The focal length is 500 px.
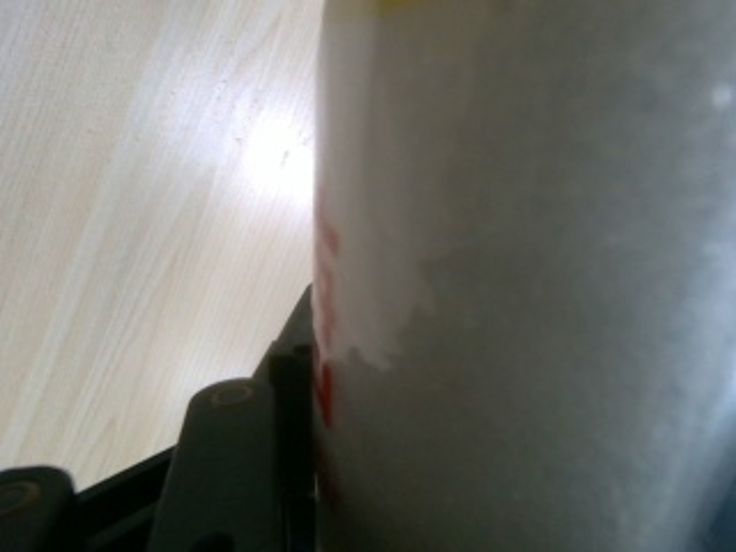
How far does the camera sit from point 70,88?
7.39 inches

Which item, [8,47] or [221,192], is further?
[221,192]

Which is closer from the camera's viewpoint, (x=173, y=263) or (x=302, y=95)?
(x=173, y=263)

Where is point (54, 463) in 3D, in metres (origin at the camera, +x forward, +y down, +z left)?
(0.263, 0.094, 0.156)

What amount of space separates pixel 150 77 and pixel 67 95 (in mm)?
38

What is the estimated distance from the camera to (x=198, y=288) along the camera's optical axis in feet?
1.041

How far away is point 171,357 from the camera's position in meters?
0.321

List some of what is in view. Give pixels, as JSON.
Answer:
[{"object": "bag", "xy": [571, 277]}]

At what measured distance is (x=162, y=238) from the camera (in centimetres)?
26.7

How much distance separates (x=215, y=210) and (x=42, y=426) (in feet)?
0.445

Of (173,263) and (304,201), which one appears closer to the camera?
(173,263)

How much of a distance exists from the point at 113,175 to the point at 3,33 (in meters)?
0.067

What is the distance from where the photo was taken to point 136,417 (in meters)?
0.313

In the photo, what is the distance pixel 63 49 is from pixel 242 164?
130mm

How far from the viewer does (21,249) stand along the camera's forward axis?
0.644 feet

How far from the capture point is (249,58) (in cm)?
27.2

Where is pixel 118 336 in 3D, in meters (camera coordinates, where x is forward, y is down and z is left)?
(0.267, 0.031, 0.126)

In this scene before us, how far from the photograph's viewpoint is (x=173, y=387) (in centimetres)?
33.7
